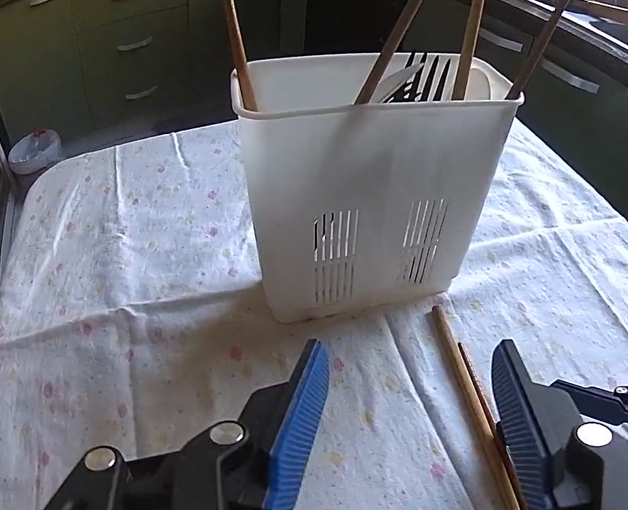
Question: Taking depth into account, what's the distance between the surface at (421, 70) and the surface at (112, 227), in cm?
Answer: It comes to 28.5cm.

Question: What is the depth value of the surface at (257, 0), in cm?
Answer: The depth is 161.4cm.

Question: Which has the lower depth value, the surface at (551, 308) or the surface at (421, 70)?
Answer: The surface at (421, 70) is closer to the camera.

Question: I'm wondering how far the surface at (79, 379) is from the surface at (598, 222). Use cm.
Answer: 46.8cm

